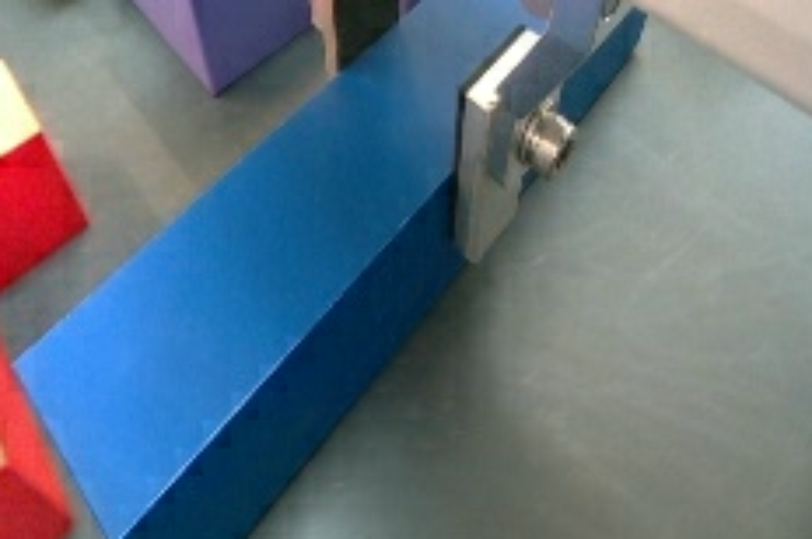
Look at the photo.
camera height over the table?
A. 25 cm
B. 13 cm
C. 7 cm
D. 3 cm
B
